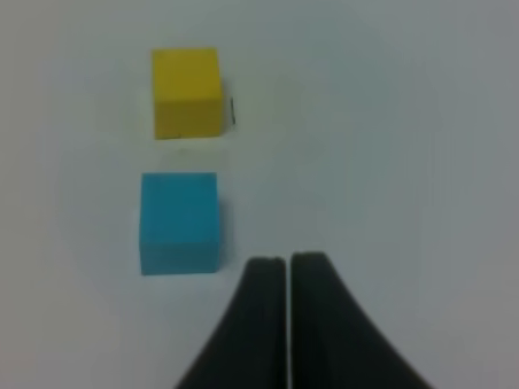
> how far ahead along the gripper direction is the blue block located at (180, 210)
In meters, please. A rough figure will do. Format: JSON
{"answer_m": 0.20}
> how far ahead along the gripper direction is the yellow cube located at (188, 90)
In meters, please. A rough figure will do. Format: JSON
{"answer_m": 0.27}
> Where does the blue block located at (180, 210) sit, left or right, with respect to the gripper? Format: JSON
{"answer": "left"}
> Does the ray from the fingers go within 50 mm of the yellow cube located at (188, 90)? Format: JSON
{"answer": false}
